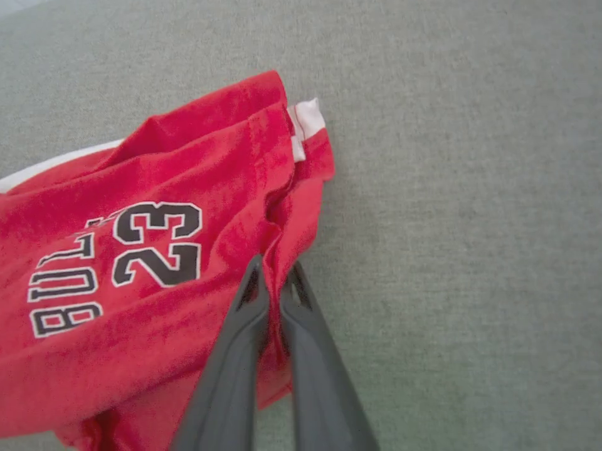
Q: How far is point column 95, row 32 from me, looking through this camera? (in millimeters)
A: Point column 95, row 32 has a depth from the camera of 254 millimeters.
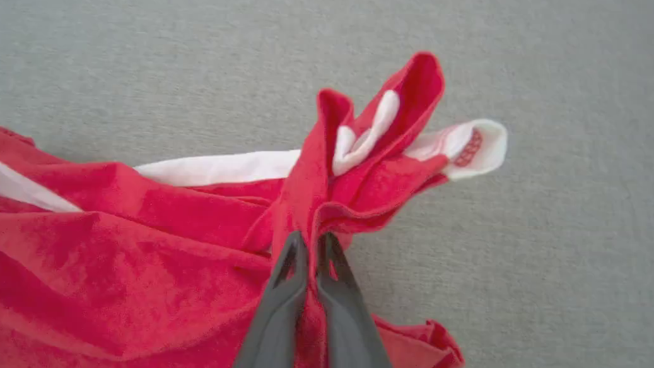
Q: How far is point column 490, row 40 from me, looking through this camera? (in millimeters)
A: Point column 490, row 40 has a depth from the camera of 267 millimeters.
